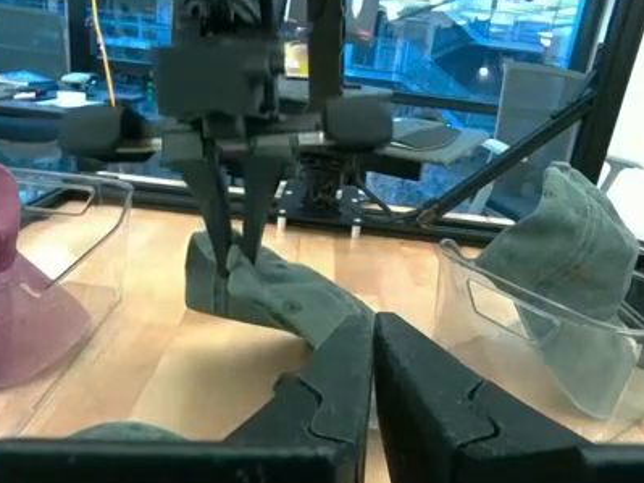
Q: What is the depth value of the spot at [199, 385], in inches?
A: 15.1
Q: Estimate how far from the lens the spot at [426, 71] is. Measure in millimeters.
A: 2593
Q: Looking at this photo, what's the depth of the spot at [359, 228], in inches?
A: 29.5
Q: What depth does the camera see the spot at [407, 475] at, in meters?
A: 0.077
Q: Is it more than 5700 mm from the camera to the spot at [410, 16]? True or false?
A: false
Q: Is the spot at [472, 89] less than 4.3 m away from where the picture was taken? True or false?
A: true
